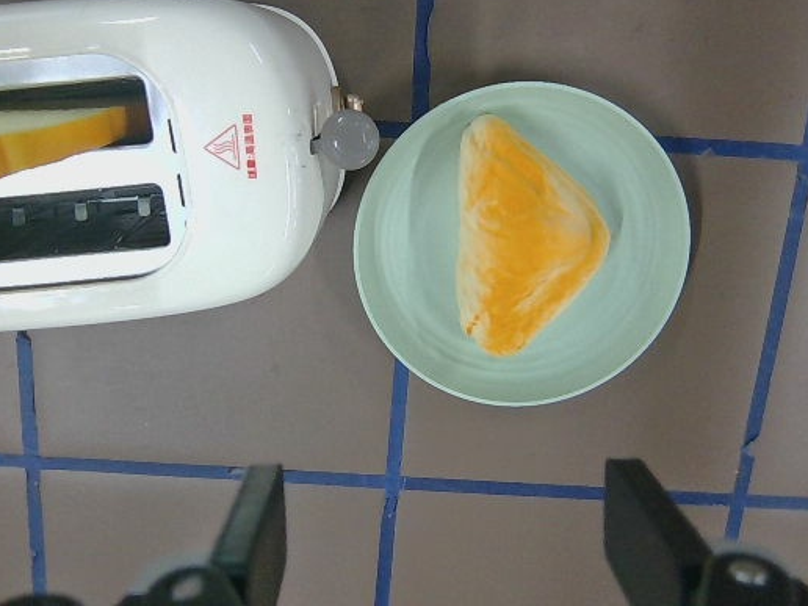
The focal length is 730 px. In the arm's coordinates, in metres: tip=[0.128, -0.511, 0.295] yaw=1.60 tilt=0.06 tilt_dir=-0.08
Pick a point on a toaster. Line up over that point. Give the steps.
Toaster: pixel (191, 215)
Going straight down, the gripper lands at: (411, 242)
Offset right in the image ≈ -0.091 m
Offset up in the image ≈ 0.043 m
Image right, in the arm's axes = (cos(yaw), sin(yaw)) = (cos(1.60), sin(1.60)) = (-0.029, 1.000)
Image up, in the arm's axes = (-sin(yaw), cos(yaw)) = (-1.000, -0.029)
Move = offset right * image right + offset up * image up = -0.091 * (-0.029, 1.000) + 0.043 * (-1.000, -0.029) = (-0.040, -0.092) m
Target = tip + move = (0.128, -0.511) + (-0.040, -0.092) = (0.088, -0.603) m
Length of the move = sqrt((-0.040)^2 + (-0.092)^2) = 0.100 m
Lined up already (within 0.02 m)? 0.100 >= 0.02, so no
